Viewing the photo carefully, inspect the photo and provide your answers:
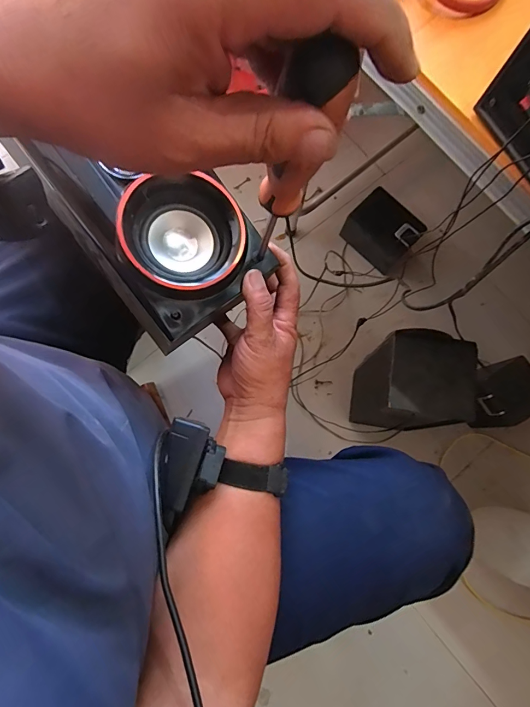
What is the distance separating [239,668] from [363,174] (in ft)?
3.100

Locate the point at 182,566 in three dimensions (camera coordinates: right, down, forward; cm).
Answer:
(-6.4, 16.4, 30.1)

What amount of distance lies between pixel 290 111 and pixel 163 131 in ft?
0.157

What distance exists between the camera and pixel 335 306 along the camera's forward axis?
0.855 metres

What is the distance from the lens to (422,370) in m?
0.554

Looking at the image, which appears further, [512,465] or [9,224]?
[512,465]

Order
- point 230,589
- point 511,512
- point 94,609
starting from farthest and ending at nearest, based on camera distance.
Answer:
point 511,512
point 230,589
point 94,609

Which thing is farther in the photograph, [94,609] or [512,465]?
[512,465]

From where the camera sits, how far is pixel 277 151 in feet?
0.509

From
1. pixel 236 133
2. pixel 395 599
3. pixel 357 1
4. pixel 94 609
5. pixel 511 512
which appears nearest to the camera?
pixel 357 1

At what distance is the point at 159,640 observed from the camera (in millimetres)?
274

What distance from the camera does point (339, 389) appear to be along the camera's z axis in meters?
0.833

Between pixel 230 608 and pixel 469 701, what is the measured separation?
2.493 feet

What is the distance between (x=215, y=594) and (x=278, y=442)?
0.399ft

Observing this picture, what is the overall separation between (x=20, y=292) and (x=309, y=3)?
37.4cm

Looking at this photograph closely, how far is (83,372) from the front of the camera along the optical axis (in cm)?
32.4

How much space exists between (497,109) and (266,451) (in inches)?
13.44

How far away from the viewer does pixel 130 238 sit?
1.014 ft

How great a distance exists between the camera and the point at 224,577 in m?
0.291

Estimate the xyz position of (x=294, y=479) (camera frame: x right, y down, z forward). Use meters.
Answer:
(0.029, 0.125, 0.388)

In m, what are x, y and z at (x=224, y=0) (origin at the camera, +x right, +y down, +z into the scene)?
(-0.012, -0.103, 0.115)

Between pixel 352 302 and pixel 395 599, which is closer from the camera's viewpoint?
pixel 395 599

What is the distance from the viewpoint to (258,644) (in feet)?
0.921
